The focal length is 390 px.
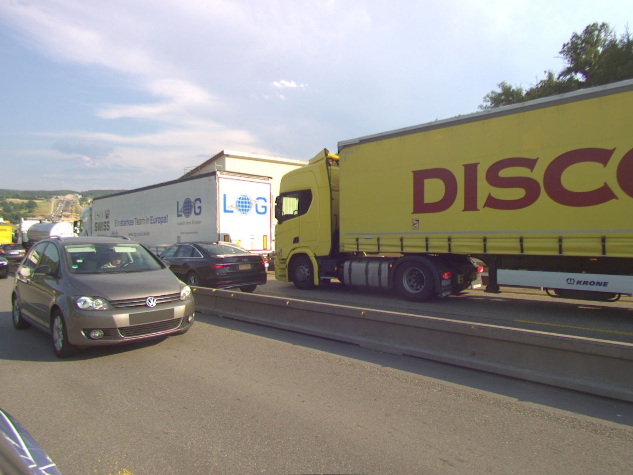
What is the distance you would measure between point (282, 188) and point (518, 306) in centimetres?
740

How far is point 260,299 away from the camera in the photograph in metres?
10.2

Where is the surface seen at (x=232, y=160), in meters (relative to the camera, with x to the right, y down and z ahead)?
(-7.33, -6.55, 34.56)

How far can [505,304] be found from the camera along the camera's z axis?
26.8ft

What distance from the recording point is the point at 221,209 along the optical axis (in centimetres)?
1465

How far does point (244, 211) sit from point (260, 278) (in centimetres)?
602

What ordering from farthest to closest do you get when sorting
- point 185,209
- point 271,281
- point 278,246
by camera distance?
1. point 185,209
2. point 278,246
3. point 271,281

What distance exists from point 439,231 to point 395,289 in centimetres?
197

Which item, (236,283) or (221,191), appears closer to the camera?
(236,283)

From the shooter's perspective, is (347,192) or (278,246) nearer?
(347,192)

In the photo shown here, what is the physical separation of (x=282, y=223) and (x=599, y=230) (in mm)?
8109

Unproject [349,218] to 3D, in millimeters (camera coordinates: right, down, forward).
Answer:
(870, -481, 10327)

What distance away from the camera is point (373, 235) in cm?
980

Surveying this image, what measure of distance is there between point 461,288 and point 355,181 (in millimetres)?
3854

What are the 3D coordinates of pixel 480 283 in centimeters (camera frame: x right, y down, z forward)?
(434, 119, 1035)

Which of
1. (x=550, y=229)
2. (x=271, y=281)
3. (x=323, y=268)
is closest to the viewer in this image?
(x=550, y=229)

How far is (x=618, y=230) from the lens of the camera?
21.2 ft

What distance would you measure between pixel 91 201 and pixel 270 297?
1828 centimetres

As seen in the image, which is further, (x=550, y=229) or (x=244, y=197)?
(x=244, y=197)

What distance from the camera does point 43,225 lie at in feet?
119

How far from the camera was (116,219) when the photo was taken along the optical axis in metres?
21.1

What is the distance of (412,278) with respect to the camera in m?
9.31

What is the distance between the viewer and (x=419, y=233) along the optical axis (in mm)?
8947
